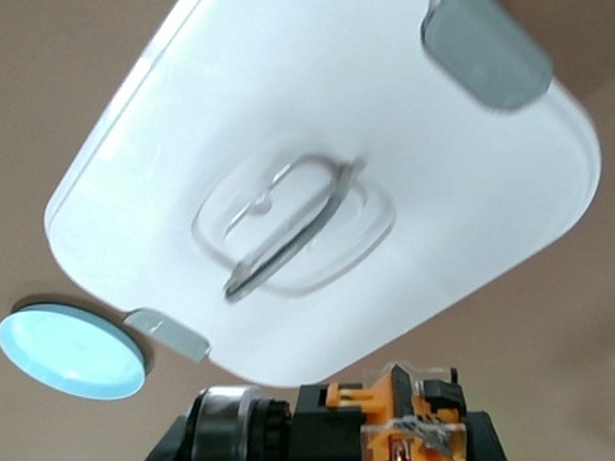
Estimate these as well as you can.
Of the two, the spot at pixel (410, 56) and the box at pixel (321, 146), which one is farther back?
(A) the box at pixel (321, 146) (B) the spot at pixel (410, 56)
(A)

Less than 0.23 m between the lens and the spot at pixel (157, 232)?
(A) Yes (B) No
(B)

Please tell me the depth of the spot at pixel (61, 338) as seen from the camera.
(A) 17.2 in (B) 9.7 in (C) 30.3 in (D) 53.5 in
(C)

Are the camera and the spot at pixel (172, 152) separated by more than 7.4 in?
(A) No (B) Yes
(B)

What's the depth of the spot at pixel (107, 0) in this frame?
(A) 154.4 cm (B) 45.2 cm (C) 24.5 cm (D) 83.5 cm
(B)

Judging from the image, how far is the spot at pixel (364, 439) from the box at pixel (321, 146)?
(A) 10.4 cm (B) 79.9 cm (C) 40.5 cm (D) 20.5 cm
(D)

